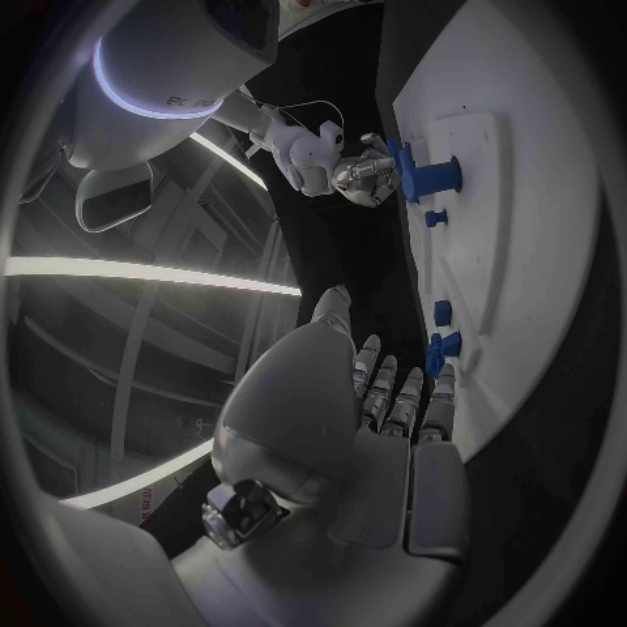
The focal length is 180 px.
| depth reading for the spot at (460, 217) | 0.100 m. |
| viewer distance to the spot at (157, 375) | 1.746 m. |
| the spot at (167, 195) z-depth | 1.727 m. |
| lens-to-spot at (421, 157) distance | 0.157 m. |
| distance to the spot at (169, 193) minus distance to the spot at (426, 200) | 1.559 m. |
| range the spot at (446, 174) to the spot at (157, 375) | 2.805 m. |
